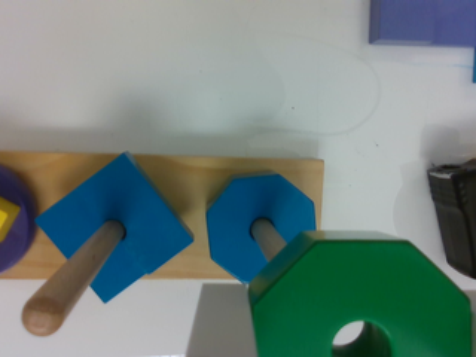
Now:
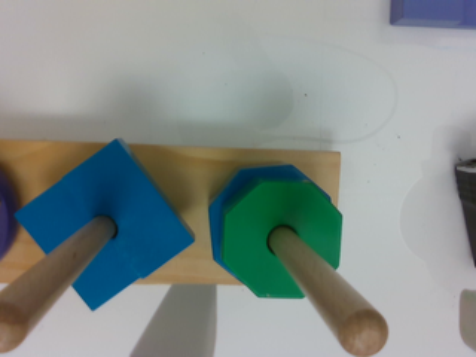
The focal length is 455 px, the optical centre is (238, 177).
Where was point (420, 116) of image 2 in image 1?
[396, 126]
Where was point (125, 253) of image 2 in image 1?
[133, 253]
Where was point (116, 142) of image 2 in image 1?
[124, 155]
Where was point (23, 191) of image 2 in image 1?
[40, 198]
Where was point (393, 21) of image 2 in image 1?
[371, 40]
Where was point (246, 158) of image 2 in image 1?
[239, 166]
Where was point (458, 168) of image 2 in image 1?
[430, 173]
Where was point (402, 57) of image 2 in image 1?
[380, 73]
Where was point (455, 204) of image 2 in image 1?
[429, 205]
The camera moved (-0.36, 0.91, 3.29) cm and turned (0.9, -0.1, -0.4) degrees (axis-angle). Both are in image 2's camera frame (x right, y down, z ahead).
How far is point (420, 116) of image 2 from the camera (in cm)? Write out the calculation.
In image 1: (396, 126)
Lens distortion: small
Without the rotation = (396, 126) rotated by (-0.9, 0.1, 0.4) degrees = (397, 134)
Disparity in x = 397 - 420 = -23 px
Pixels from centre = 397 - 238 = 159 px
Depth = (focal length * move right - pixels from centre * move ahead) / disparity = (455 * (-0.36) - 159 * 3.29) / (-23) = (-163.8 - 523.11) / (-23) = -686.91 / (-23) = 29.9 cm
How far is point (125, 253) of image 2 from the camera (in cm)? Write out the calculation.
In image 1: (133, 253)
Lens distortion: small
Without the rotation = (133, 253) rotated by (-0.9, 0.1, 0.4) degrees = (133, 260)
Disparity in x = 133 - 125 = 8 px, too small to triangulate
Estimated depth ≈ 24.7 cm
